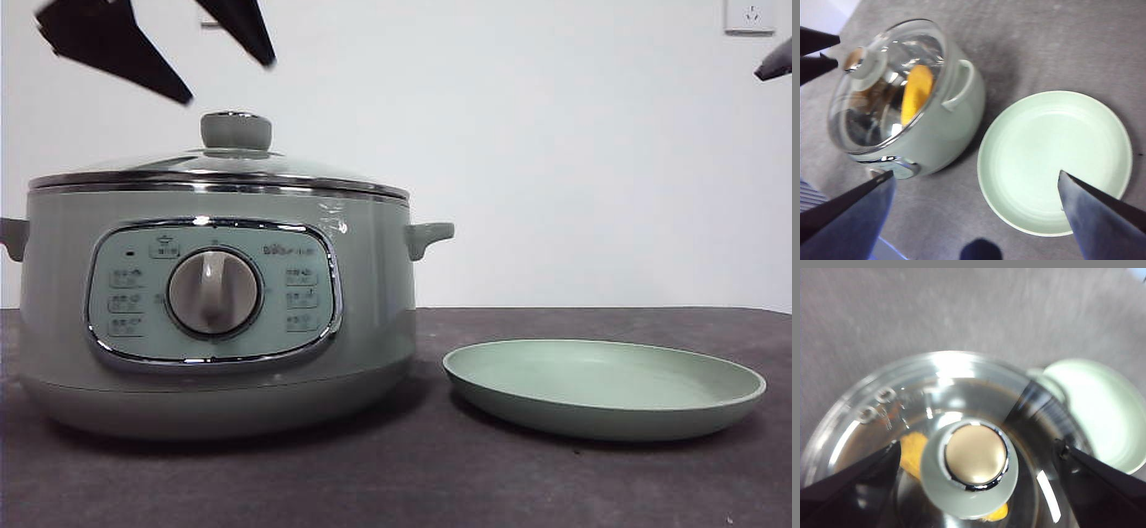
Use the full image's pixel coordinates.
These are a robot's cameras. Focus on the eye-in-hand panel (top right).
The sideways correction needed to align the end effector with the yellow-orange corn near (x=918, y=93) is 10.1 cm to the left.
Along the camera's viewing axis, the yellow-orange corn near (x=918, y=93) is 42.2 cm out.
